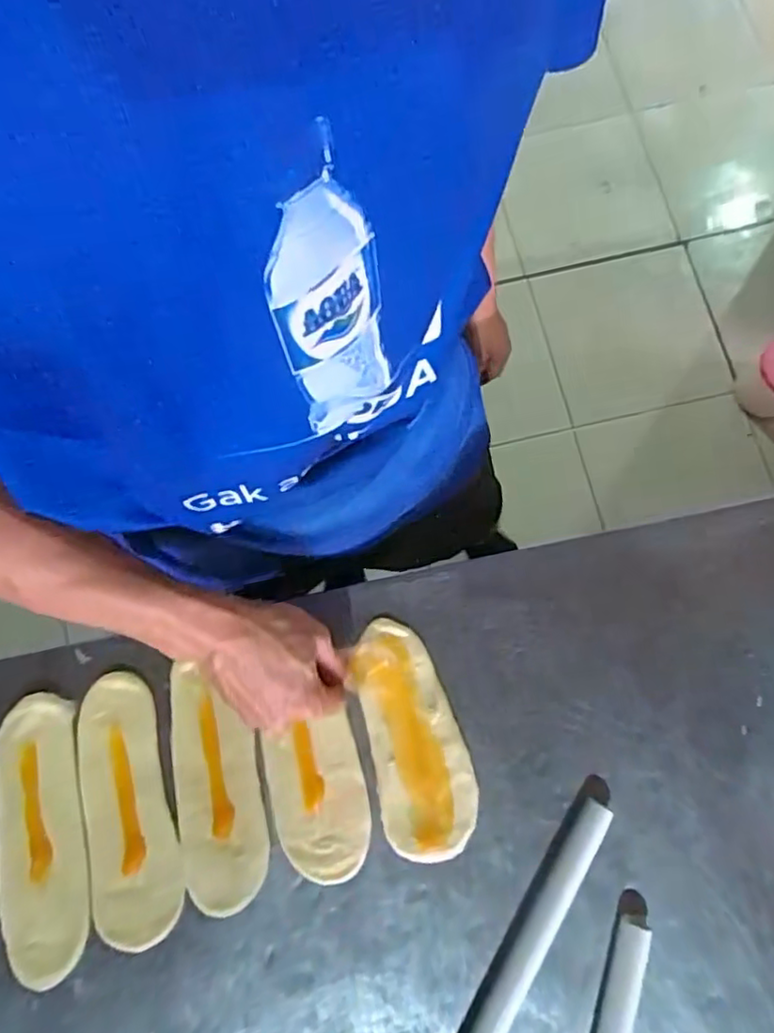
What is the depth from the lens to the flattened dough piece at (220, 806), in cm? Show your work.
Edge pixels: (191, 665), (226, 917)
Physical size across the view: about 19.9 cm
Apparent size = sqrt((226 - 191)^2 + (917 - 665)^2) = 254 px
Focal length: about 620 px
Depth = focal length * physical size / apparent size = 620 * 19.9 / 254 = 48.6 cm
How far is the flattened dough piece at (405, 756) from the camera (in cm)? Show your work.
Edge pixels: (389, 619), (442, 862)
Physical size across the view: about 19.8 cm
Apparent size = sqrt((442 - 389)^2 + (862 - 619)^2) = 249 px
Depth = focal length * physical size / apparent size = 620 * 19.8 / 249 = 49.3 cm
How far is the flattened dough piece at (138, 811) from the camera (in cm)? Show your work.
Edge pixels: (116, 672), (142, 952)
Physical size across the view: about 21.7 cm
Apparent size = sqrt((142 - 116)^2 + (952 - 672)^2) = 281 px
Depth = focal length * physical size / apparent size = 620 * 21.7 / 281 = 47.9 cm
